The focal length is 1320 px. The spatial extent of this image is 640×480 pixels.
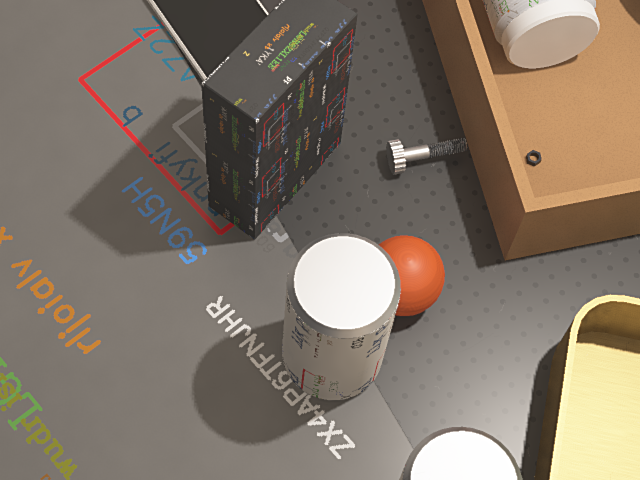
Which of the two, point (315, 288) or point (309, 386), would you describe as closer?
point (315, 288)

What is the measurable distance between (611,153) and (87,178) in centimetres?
37.1

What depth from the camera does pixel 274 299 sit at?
0.885 metres

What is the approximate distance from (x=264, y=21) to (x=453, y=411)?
279 mm

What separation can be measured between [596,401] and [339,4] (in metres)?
0.307

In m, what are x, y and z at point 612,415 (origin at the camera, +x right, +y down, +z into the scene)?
(0.190, 0.114, 0.859)

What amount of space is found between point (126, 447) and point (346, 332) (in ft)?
0.598

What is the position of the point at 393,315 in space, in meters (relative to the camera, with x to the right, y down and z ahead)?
(0.043, 0.044, 0.765)

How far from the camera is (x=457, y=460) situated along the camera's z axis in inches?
28.30

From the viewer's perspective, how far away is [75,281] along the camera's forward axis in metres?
0.884

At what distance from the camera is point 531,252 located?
904mm

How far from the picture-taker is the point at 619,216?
881 mm

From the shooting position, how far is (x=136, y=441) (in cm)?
84.0

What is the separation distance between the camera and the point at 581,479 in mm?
840

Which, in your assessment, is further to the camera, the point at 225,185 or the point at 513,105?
the point at 513,105

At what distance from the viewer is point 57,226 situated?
35.43 inches

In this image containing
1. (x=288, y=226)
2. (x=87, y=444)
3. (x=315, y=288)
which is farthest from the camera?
(x=288, y=226)
